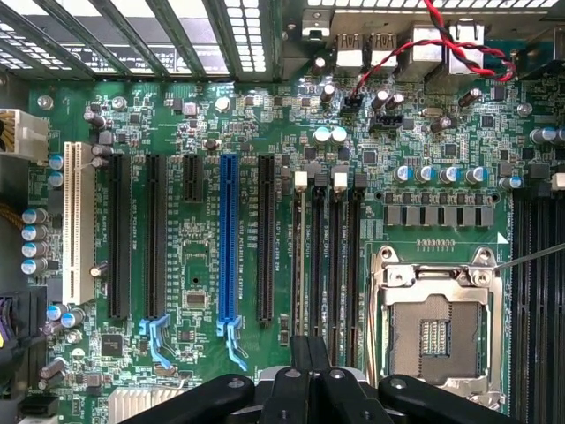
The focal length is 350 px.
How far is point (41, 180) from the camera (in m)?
0.194
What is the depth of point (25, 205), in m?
0.194
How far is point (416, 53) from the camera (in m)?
0.168
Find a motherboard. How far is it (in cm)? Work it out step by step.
Pixel: (228, 220)
Opposite edges: (45, 253), (512, 240)
Size in pixels = √((512 − 45)² + (253 − 240)²) = 467 px
True size ≈ 26.5 cm
Distance from the camera = focal length × true size ÷ size in pixels = 350 × 26.5 ÷ 467 = 19.9 cm
